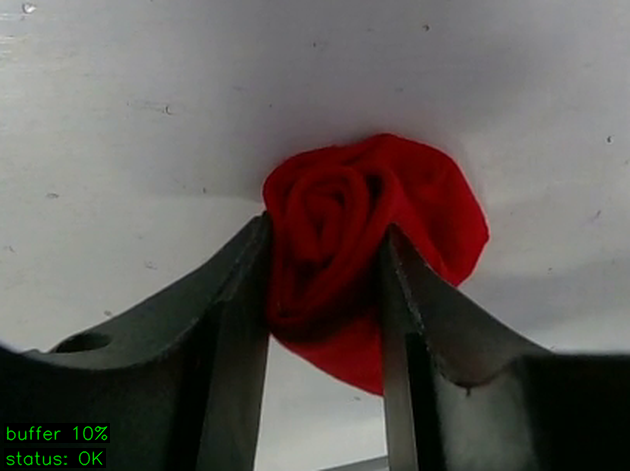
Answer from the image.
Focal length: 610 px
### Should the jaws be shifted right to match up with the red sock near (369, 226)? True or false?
true

